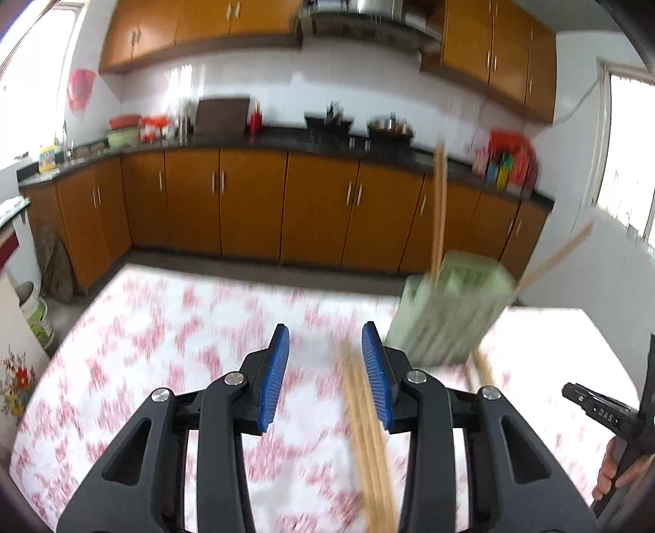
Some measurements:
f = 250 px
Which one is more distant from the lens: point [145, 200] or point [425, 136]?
point [425, 136]
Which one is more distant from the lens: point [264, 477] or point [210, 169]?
point [210, 169]
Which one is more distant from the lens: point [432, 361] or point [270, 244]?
point [270, 244]
